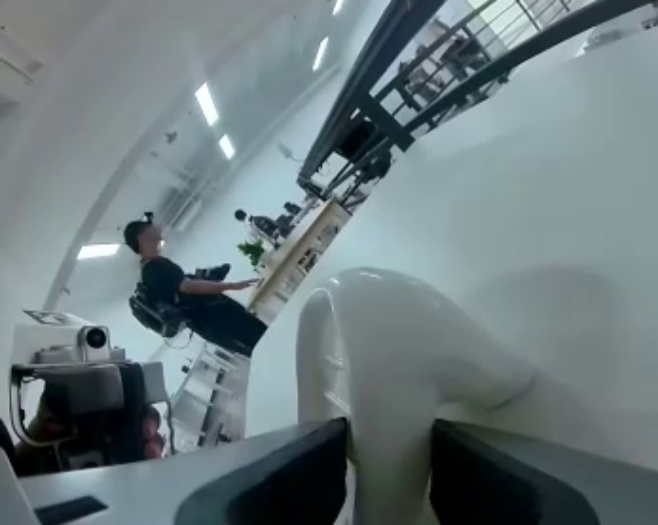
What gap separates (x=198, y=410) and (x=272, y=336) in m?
4.80

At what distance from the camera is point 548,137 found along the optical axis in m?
0.19

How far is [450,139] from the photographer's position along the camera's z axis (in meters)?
0.45

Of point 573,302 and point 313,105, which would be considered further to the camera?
point 313,105

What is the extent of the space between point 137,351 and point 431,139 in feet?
19.19

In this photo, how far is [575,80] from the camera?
0.21m

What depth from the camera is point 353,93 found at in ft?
2.90

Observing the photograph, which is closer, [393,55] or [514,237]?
[514,237]

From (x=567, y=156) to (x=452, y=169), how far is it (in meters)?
0.19

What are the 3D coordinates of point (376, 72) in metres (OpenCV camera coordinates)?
(0.114, -0.545, 0.747)

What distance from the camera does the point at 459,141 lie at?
15.73 inches

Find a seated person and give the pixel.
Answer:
(194,289)

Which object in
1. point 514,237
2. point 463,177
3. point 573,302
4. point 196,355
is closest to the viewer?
point 573,302

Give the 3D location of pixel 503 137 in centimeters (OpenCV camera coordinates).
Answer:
(18.9, -14.7, 27.4)

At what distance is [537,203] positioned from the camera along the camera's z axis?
0.525ft

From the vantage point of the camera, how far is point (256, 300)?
173.1 centimetres

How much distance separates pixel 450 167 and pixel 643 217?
11.30 inches

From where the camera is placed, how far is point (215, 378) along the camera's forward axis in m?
4.70
